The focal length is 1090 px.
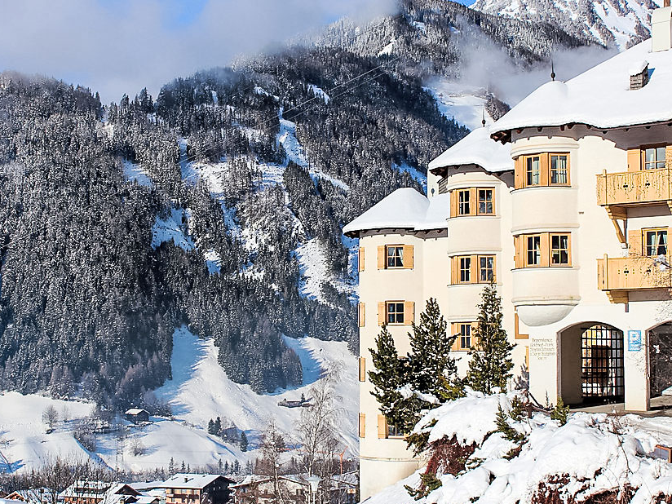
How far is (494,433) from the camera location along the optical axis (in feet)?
84.5

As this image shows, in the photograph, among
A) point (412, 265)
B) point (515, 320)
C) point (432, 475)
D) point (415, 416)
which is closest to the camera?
point (432, 475)

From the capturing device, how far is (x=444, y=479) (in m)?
24.9

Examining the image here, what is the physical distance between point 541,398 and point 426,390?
493 centimetres

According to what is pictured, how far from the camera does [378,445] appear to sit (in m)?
50.3

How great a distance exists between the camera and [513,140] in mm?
39083

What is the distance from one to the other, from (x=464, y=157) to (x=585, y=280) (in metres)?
9.52

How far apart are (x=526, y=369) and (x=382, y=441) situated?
10.7m

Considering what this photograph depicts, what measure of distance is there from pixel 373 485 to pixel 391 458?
4.85ft

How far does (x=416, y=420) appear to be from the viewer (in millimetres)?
33132

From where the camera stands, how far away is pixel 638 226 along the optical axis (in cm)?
3706

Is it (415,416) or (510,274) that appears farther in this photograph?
(510,274)

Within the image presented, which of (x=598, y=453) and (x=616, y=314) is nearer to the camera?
(x=598, y=453)

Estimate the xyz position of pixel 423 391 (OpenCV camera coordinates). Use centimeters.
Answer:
(287, 456, 3582)

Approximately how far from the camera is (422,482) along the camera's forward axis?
87.4 ft

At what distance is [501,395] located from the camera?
27.2 meters

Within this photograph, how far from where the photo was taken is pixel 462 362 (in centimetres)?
4530

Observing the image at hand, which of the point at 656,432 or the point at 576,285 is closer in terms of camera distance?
the point at 656,432

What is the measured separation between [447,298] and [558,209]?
36.6 ft

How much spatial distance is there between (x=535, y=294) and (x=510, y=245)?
6.48m

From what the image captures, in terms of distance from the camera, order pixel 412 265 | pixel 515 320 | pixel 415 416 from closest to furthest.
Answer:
pixel 415 416
pixel 515 320
pixel 412 265

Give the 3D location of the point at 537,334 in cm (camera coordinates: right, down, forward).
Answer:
(706, 291, 3841)

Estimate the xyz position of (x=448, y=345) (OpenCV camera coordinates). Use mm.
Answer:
(3957, 3294, 38549)
